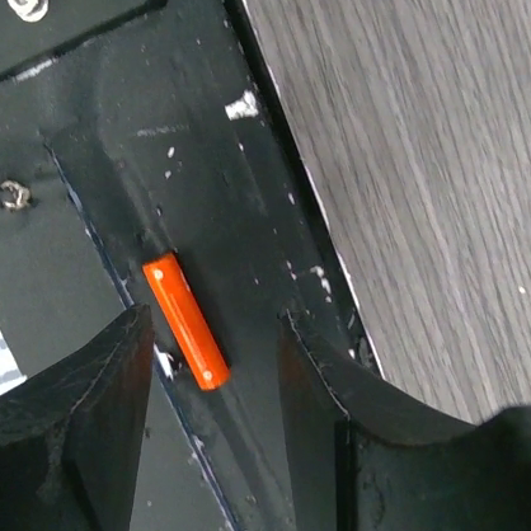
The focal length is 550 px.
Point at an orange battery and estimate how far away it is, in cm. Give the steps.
Position in the image: (163, 271)
Edge pixels: (157, 259), (217, 387)
Size in the image = √((217 − 157)² + (387 − 259)²) = 141 px
True size ≈ 4.4 cm
Depth = focal length × true size / size in the image = 550 × 4.4 / 141 = 17.2 cm
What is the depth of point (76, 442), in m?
0.07
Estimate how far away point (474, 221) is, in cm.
15.7
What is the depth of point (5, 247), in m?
0.17
